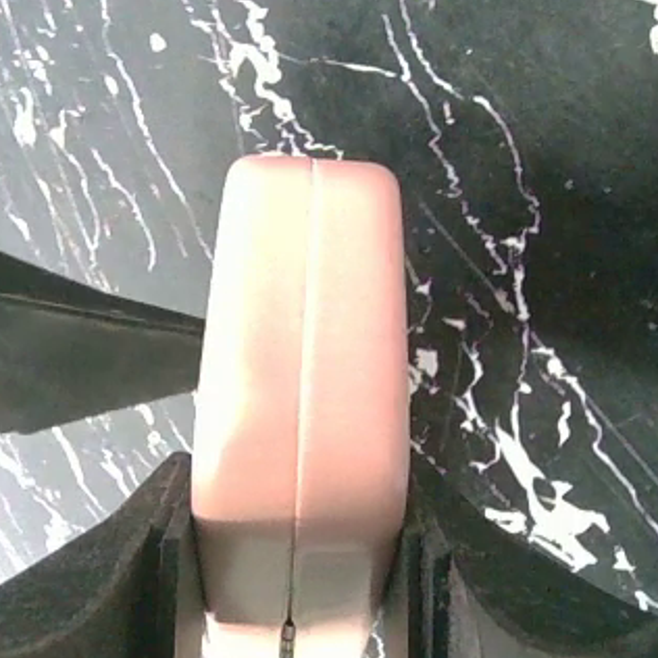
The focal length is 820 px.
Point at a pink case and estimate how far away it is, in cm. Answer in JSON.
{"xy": [296, 392], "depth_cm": 10.9}
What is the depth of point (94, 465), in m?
0.370
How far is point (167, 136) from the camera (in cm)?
22.0
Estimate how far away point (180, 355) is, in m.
0.214
